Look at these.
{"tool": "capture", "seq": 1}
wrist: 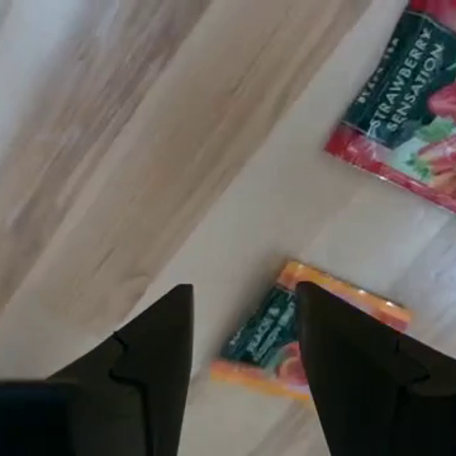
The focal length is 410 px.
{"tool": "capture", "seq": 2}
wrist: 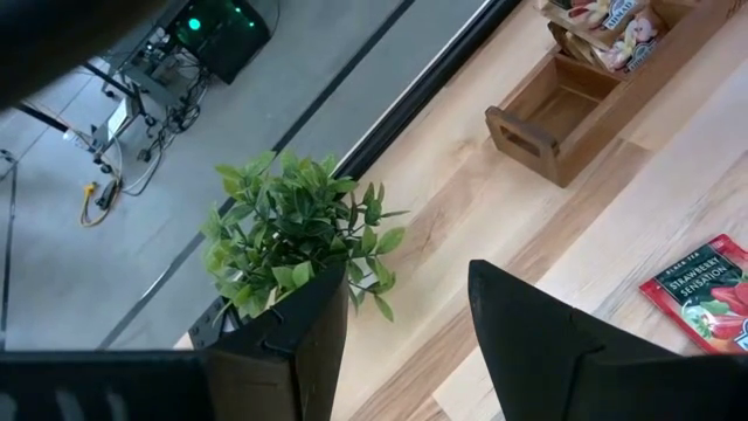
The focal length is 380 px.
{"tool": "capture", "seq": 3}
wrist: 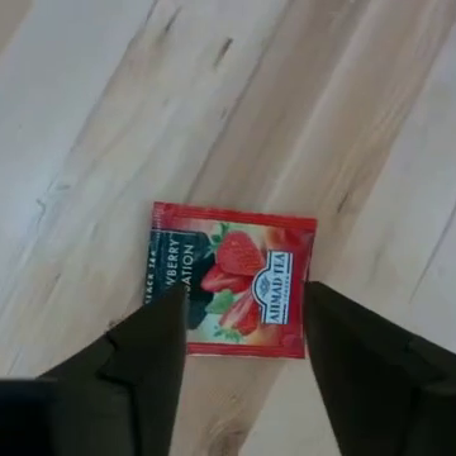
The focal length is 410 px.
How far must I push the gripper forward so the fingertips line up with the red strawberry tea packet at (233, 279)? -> About 7.0 cm.
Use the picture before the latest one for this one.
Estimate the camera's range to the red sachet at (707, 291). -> About 24.9 cm.
